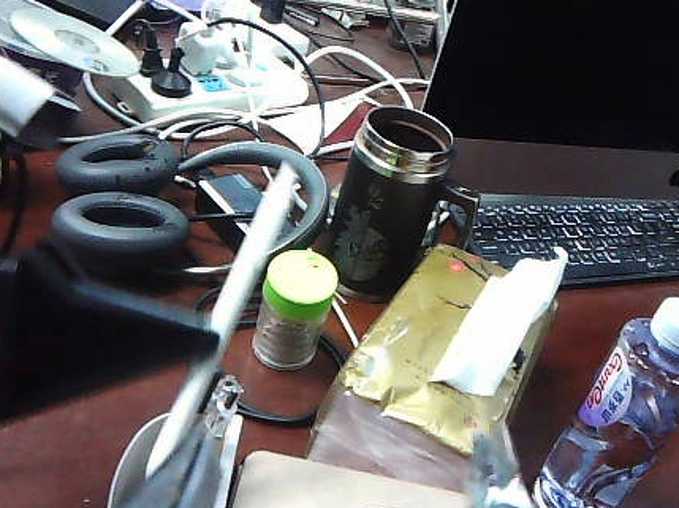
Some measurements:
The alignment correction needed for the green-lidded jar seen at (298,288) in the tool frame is 0.072 m to the left and 0.252 m down.
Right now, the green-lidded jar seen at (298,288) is 0.415 m from the gripper tips.
